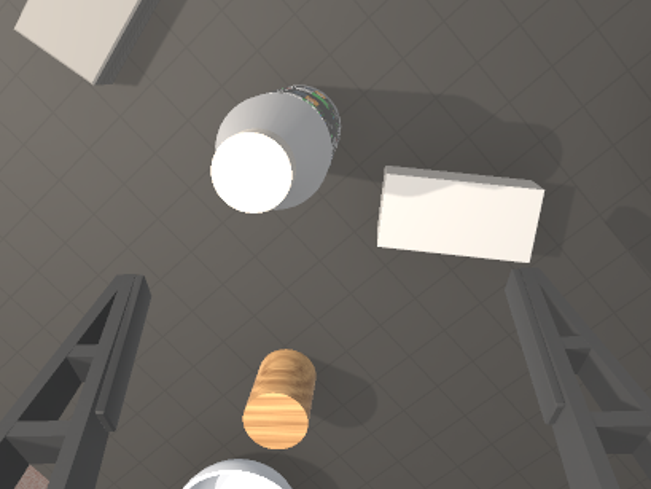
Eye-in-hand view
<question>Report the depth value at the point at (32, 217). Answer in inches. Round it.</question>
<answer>15 inches</answer>
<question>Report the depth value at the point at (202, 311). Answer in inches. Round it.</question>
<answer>16 inches</answer>
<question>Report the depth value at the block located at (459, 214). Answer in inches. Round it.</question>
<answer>13 inches</answer>
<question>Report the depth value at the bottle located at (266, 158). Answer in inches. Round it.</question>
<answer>8 inches</answer>
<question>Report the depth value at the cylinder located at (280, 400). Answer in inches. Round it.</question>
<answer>14 inches</answer>
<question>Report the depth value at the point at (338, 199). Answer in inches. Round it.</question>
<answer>14 inches</answer>
